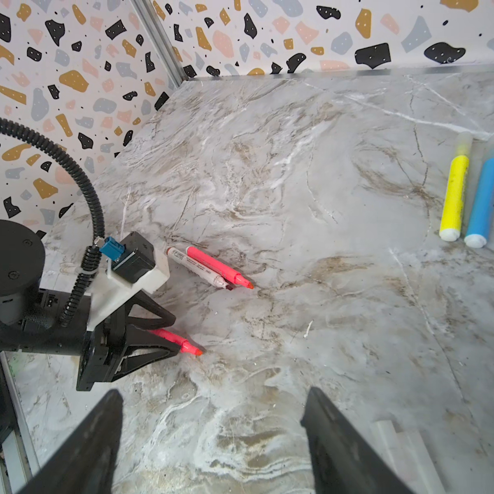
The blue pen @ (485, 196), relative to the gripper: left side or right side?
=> right
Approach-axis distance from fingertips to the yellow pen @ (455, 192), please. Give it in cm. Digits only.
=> 20.9
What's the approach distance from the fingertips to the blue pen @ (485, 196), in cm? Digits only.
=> 19.4
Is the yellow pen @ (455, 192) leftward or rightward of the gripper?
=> right
